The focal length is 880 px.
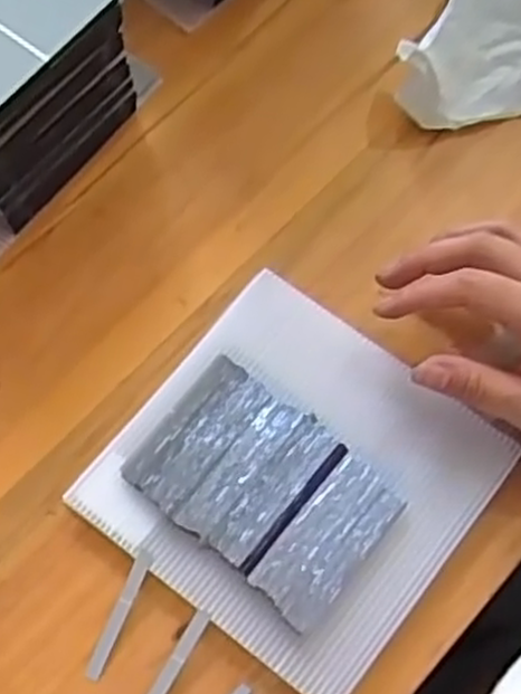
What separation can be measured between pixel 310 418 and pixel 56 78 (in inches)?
7.96

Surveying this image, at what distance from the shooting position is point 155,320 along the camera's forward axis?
1.524 ft

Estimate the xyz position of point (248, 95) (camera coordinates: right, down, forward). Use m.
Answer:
(-0.008, -0.140, 0.510)

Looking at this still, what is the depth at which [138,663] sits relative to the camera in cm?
39.3

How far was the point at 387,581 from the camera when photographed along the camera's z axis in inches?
15.85

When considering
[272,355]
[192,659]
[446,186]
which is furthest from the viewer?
[446,186]

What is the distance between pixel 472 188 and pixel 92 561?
28.9 cm

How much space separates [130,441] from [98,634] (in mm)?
93

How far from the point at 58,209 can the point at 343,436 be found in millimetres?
197

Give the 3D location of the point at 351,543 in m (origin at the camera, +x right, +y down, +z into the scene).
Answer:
(0.042, 0.092, 0.405)

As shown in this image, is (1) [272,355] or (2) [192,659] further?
(1) [272,355]

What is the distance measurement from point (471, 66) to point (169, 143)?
171 millimetres

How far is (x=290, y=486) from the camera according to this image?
1.353 feet

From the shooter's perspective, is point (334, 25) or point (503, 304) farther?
point (334, 25)

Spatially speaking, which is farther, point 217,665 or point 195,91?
point 195,91

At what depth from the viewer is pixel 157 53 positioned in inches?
20.43

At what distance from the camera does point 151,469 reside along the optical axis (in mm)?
415

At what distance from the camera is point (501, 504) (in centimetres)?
43.1

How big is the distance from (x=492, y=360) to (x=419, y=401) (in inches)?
1.95

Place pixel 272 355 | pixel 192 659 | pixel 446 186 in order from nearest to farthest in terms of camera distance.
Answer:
pixel 192 659, pixel 272 355, pixel 446 186

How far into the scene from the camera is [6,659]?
39.0 cm

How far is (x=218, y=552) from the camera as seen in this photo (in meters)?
0.400

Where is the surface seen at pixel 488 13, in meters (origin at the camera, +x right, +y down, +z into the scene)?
(0.122, -0.180, 0.508)
